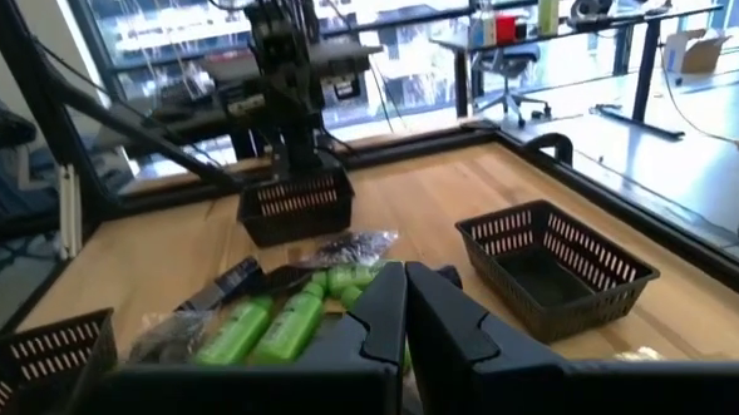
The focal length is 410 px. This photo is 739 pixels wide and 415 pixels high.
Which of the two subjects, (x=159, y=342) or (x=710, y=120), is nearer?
(x=159, y=342)

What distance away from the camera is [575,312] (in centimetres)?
32.1

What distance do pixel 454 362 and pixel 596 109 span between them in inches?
147.68

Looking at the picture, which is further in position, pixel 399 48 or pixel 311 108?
pixel 399 48

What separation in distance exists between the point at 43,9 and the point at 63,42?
0.219 m

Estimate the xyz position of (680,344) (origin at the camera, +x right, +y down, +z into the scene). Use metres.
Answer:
(0.250, 0.110, 0.324)

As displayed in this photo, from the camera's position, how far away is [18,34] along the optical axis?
56.2 cm

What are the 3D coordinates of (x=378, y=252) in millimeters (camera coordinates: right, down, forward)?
(10, 52, 473)

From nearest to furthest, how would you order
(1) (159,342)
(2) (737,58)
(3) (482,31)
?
(1) (159,342)
(3) (482,31)
(2) (737,58)

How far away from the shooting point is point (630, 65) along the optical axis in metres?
3.668

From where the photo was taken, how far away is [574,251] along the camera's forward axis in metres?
0.417

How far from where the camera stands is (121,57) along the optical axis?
127.52 inches

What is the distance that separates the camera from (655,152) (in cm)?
248.2

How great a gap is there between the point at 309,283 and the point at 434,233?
18.0 cm

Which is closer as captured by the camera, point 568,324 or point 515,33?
point 568,324

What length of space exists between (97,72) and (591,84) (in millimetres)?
4232

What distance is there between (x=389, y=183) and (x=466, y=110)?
2.236 m

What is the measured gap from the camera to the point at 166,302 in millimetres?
470

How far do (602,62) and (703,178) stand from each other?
6.490ft

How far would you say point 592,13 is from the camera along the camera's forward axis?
2393 millimetres

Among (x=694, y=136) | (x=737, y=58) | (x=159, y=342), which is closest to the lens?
(x=159, y=342)

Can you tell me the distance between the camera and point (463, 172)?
2.209ft

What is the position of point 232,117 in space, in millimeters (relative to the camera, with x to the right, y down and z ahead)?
(-179, -118, 530)
